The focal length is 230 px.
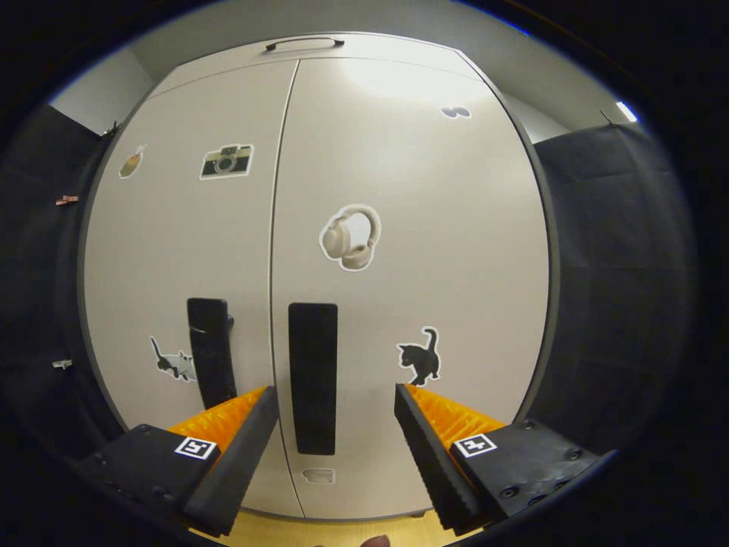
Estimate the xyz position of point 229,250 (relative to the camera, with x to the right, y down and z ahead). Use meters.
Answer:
(-0.096, -0.021, 0.144)

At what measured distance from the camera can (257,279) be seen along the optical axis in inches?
5.81

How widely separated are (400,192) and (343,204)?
47mm

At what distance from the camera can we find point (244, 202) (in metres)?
0.147

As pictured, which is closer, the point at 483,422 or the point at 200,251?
the point at 483,422

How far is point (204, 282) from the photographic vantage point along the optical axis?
140 mm

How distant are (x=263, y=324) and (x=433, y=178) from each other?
7.47 inches

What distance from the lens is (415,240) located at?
0.170m

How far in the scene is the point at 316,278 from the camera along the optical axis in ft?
0.511

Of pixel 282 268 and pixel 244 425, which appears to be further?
pixel 282 268

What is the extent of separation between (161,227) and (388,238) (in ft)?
0.632

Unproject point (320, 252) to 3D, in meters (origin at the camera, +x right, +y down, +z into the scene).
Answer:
(-0.030, -0.017, 0.157)

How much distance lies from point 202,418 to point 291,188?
18.1 centimetres

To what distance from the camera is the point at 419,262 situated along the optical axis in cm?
16.9

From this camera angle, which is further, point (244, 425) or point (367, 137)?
point (367, 137)

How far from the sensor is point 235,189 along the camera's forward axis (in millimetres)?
146

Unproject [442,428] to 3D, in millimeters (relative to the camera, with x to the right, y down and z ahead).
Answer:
(41, 80, 77)

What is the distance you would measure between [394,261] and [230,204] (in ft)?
0.437

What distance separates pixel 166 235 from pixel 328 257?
14.2cm

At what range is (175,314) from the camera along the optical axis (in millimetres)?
133

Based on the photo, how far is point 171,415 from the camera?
0.392 ft
